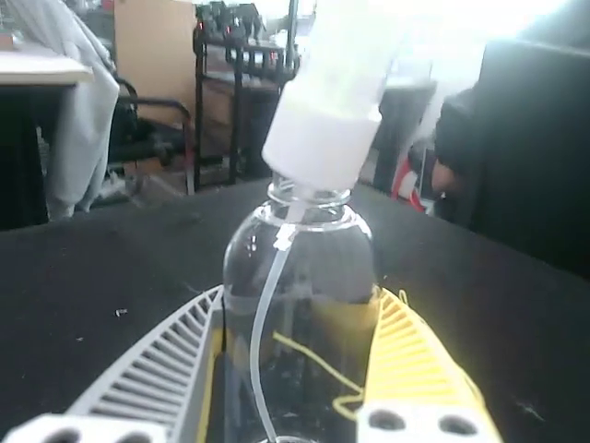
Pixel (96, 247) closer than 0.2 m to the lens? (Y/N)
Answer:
N.
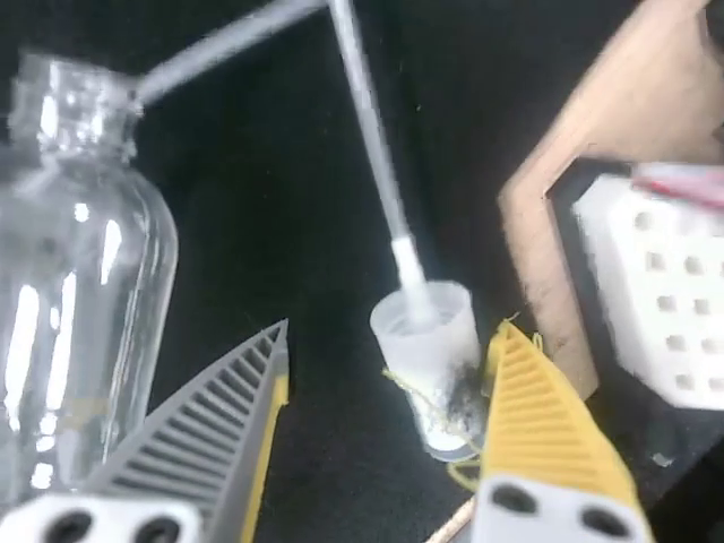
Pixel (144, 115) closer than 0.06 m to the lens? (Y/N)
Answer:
N.
